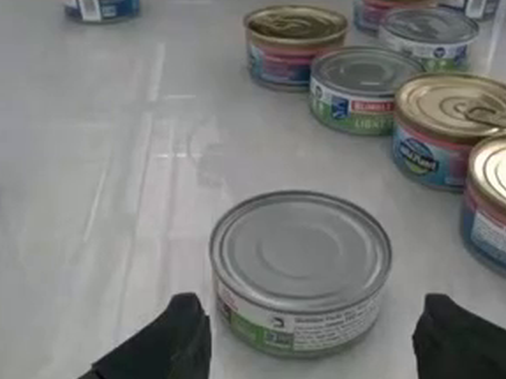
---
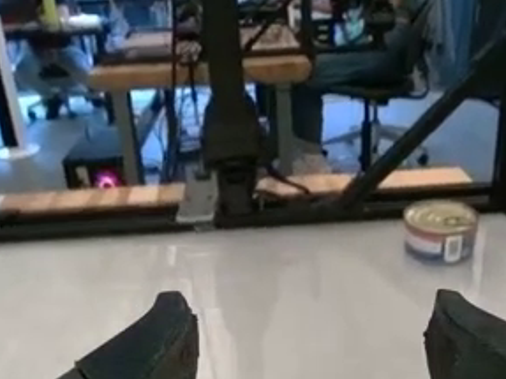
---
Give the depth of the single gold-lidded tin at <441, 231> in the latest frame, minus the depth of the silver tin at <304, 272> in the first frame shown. 0.345 meters.
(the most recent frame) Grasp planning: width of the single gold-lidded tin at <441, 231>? 0.076 meters.
